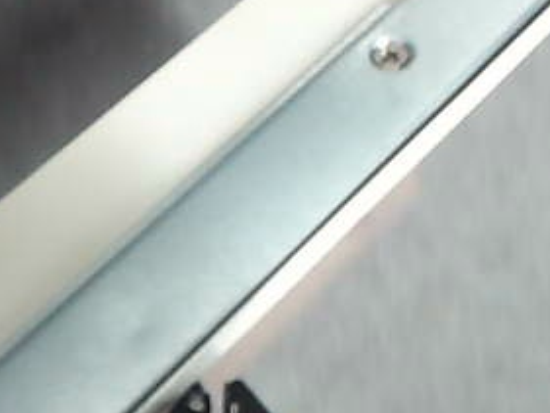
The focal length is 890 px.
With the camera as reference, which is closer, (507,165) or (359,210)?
(359,210)

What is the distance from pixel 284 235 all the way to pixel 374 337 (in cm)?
14.2

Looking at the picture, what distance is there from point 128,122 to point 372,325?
139 millimetres

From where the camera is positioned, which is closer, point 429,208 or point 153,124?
point 153,124

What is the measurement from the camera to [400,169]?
0.134 meters

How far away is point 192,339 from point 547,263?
0.193 meters

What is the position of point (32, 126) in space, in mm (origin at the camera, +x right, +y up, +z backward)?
(-65, 22, -235)

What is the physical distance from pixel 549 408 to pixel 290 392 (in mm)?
86

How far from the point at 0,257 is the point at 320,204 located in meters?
0.049

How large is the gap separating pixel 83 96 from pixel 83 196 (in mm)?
110

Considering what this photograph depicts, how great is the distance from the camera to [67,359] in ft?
0.397

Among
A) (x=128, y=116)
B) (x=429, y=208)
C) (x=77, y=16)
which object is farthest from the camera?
(x=429, y=208)

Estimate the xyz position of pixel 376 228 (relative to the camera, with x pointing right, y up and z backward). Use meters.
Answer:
(0.030, -0.006, -0.269)

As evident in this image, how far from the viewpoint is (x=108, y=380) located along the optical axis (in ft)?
0.391

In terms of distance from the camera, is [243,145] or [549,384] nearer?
[243,145]

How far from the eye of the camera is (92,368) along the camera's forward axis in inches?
4.73

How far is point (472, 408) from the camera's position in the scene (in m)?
0.272

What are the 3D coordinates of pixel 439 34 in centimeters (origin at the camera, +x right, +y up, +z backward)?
(2.6, 2.8, -14.4)

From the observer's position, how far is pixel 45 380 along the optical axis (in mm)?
120

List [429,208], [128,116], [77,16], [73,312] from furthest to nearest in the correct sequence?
[429,208] → [77,16] → [128,116] → [73,312]

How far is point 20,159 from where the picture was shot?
233 mm

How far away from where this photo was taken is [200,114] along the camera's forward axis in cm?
14.3

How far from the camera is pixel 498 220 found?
28.5 cm
